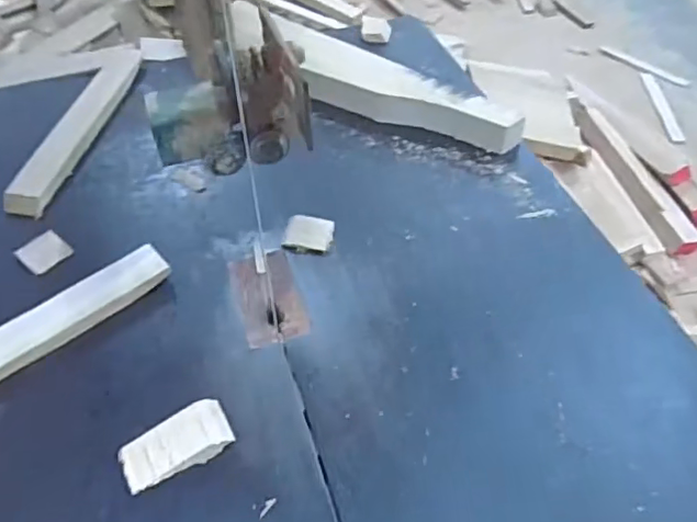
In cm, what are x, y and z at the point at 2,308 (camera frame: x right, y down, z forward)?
(-32.7, 4.5, 59.2)

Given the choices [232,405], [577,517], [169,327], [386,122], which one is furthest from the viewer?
[386,122]

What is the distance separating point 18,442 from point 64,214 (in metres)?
0.26

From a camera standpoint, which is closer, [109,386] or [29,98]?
[109,386]

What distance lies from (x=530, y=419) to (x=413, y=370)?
4.06 inches

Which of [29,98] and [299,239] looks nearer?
[299,239]

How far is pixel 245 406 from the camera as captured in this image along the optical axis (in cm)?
52.5

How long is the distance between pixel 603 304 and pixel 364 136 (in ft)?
1.10

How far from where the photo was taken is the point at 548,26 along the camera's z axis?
7.611 feet

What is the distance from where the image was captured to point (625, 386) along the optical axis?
537mm

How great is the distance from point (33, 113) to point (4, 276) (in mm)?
268

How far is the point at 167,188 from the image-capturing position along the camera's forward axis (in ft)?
2.28

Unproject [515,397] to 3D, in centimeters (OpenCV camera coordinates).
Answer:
(13.9, 11.4, 52.7)

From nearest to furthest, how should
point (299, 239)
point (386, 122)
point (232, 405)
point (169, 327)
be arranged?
point (232, 405) → point (169, 327) → point (299, 239) → point (386, 122)

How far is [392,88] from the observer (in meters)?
0.76

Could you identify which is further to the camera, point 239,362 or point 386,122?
point 386,122

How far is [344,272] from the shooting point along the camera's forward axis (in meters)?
0.62

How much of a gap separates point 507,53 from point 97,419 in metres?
2.12

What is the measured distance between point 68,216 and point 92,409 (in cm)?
24.4

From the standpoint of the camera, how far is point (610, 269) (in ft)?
2.02

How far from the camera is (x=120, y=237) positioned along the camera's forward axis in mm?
646

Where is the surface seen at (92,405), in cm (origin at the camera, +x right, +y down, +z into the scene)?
(-21.3, 12.0, 52.4)

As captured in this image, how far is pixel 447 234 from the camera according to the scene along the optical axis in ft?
2.14
